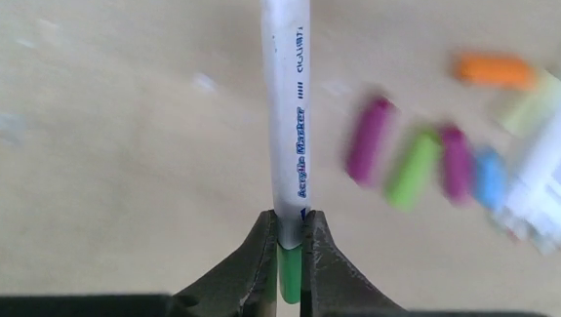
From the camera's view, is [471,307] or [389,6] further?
[389,6]

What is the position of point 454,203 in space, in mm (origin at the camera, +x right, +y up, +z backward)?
(94, -24, -221)

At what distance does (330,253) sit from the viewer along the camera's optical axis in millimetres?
102

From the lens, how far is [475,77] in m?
0.165

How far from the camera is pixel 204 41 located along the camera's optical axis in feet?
0.536

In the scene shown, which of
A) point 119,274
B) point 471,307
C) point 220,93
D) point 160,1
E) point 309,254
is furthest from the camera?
point 119,274

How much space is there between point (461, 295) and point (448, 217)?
7.8 centimetres

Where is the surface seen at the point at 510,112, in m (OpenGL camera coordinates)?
(0.105, 0.021, -0.181)

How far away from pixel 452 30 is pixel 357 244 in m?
0.127

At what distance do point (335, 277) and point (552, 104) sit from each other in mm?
154

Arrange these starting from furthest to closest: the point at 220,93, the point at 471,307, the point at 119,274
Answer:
the point at 119,274, the point at 220,93, the point at 471,307

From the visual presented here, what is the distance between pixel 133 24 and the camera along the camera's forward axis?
6.24 inches

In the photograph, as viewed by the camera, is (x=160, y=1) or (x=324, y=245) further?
(x=160, y=1)

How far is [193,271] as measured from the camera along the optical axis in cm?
24.2

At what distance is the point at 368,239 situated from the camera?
235 mm

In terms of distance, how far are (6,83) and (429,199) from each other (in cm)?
19.8

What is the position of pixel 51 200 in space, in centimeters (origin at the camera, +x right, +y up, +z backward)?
(-10.7, -1.9, -20.6)

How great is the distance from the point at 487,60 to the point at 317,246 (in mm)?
116

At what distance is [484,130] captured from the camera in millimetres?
193

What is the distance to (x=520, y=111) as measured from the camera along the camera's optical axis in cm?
17.9

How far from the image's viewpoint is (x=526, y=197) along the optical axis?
20.6 centimetres

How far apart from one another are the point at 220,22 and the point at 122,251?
136 millimetres

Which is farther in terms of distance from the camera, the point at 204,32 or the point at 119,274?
the point at 119,274
